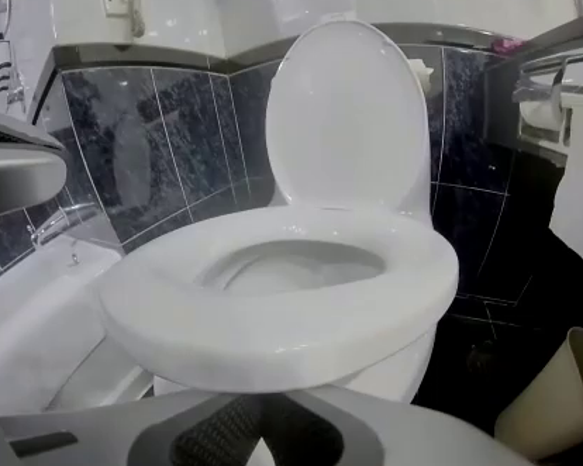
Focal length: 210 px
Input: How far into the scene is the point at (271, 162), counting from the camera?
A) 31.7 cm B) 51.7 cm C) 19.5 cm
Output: B)
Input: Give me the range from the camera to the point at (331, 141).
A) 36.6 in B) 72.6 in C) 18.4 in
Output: C)
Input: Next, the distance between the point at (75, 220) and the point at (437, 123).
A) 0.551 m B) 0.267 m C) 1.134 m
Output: C)
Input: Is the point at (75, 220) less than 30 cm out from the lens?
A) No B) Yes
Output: A)
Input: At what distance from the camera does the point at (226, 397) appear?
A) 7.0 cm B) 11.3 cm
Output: A)
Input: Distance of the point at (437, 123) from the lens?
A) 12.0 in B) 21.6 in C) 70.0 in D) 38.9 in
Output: B)
